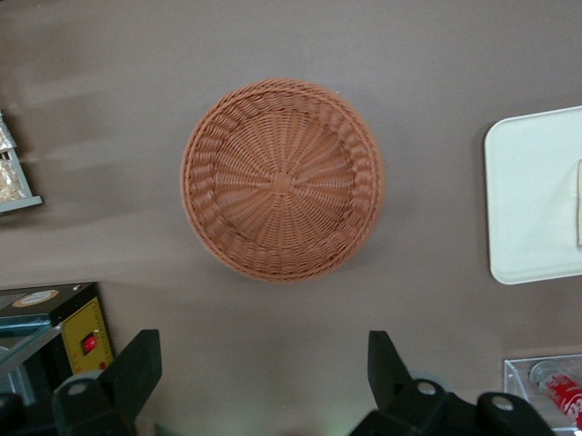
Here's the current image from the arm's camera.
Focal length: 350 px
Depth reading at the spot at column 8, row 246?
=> 60.7 centimetres
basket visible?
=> yes
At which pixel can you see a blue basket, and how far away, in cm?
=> I can't answer that: there isn't a blue basket in the photo.
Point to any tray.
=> column 532, row 201
